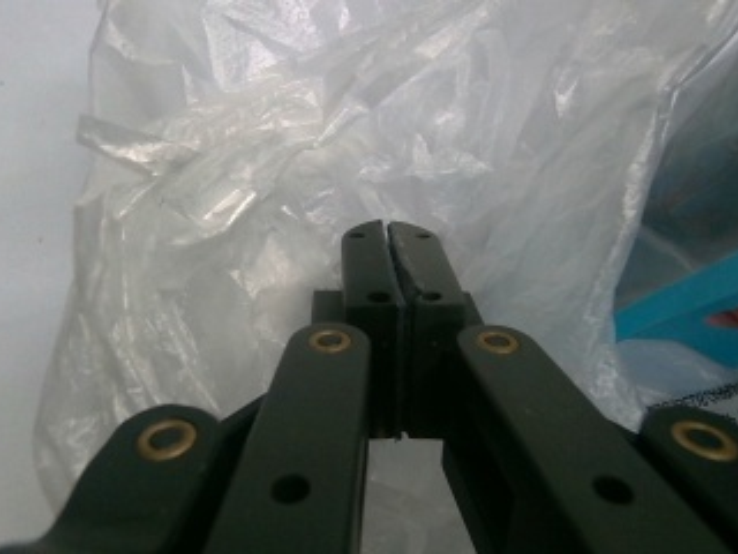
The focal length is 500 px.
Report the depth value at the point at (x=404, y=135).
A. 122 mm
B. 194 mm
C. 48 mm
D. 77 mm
A.
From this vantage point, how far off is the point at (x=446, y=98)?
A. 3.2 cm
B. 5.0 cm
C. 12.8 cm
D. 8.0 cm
C.
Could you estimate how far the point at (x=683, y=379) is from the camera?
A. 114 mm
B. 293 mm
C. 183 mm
A.
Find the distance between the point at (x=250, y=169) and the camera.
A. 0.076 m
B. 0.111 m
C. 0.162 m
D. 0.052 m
B.
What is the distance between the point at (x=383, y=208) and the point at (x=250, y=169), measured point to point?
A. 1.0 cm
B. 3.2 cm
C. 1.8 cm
B.
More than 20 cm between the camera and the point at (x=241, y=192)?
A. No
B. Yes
A.
